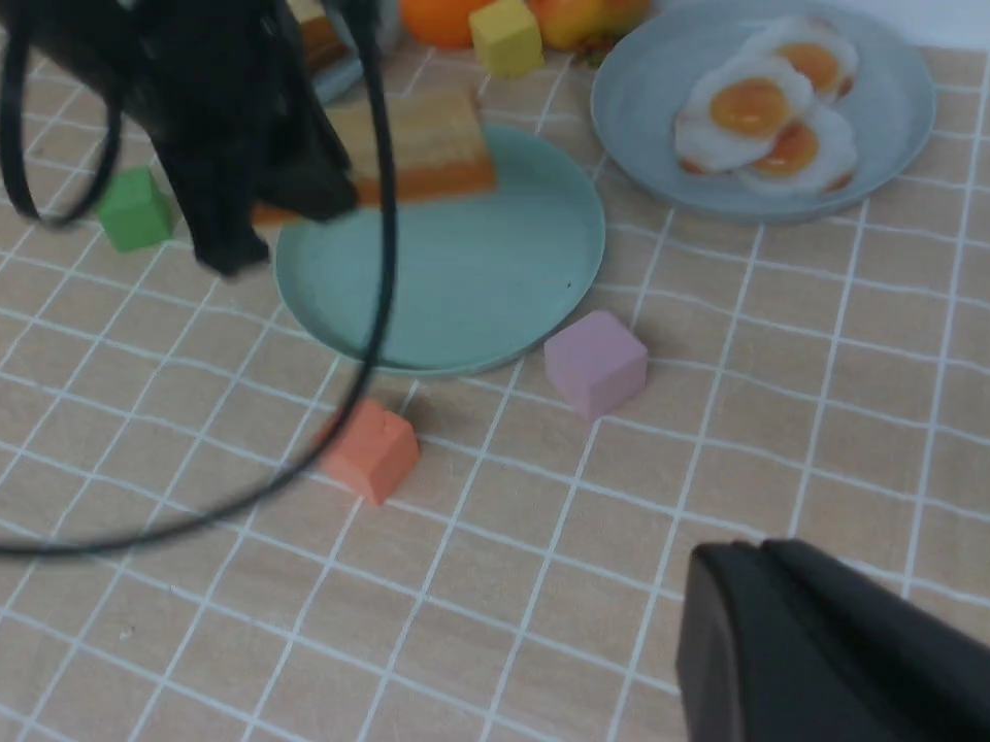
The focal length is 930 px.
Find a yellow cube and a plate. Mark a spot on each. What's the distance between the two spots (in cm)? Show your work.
Yellow cube: pixel (507, 37), depth ≈ 58.5 cm
Plate: pixel (682, 44), depth ≈ 59.2 cm
Offset across the image ≈ 11.0 cm
Depth offset = 59.2 − 58.5 = 0.7 cm
Distance = √(offset across the image² + depth offset²) = √(11.0² + 0.7²) = 11.0 cm
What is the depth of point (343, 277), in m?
0.54
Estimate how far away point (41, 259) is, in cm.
60.5
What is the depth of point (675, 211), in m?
0.53
